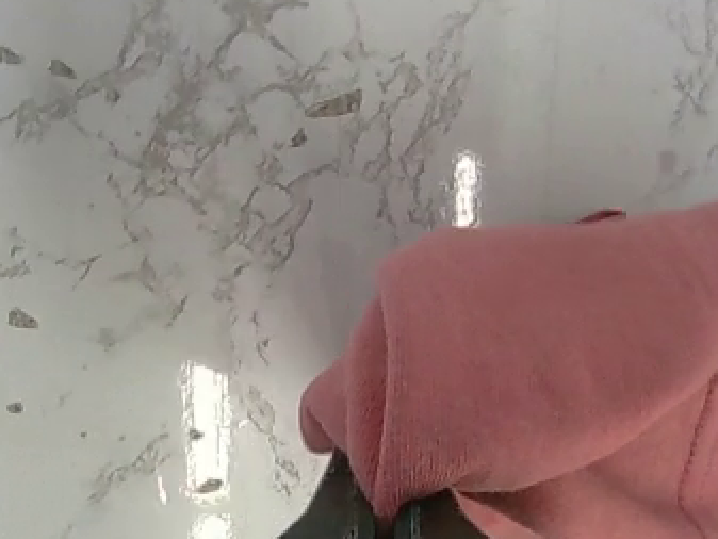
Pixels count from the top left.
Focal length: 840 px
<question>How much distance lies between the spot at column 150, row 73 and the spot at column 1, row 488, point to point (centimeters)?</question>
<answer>16.5 cm.</answer>
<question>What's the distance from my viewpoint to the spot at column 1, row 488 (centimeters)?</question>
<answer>31.4 cm.</answer>
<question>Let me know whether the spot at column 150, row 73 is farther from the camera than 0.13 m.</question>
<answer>Yes.</answer>
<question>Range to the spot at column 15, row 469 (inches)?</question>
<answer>12.4 in.</answer>
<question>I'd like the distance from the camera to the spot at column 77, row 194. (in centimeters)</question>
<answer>31.1 cm.</answer>
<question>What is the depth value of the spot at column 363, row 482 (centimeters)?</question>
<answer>11.3 cm.</answer>
